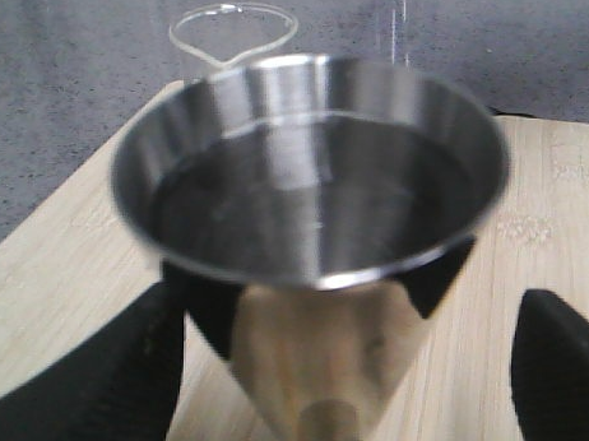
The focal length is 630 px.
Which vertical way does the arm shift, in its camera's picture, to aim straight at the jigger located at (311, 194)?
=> Up
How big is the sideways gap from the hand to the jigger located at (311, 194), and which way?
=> 0.6 cm to the left
